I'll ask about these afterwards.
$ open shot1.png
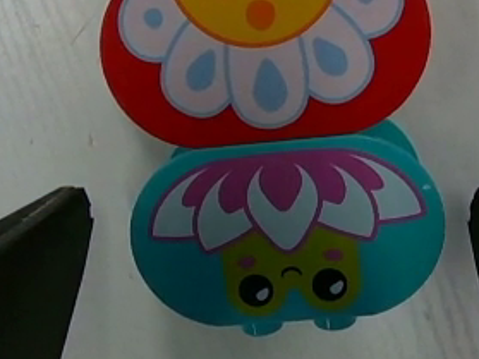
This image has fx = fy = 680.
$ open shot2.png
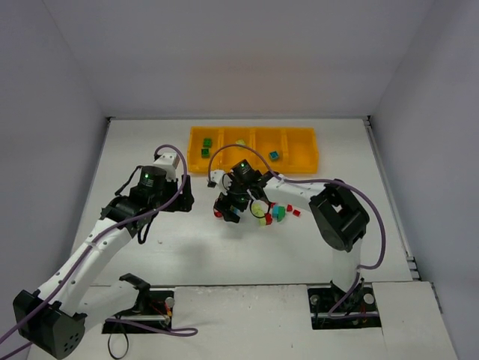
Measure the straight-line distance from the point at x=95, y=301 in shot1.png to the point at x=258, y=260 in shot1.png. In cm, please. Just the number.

6.1

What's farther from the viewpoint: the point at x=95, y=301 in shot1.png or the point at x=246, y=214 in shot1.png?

point at x=95, y=301 in shot1.png

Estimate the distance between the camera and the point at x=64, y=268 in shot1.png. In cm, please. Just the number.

14.0

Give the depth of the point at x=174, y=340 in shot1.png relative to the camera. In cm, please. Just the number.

18.1

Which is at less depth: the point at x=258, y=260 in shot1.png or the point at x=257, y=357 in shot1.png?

point at x=258, y=260 in shot1.png

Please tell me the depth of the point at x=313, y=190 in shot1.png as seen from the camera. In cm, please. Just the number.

13.2

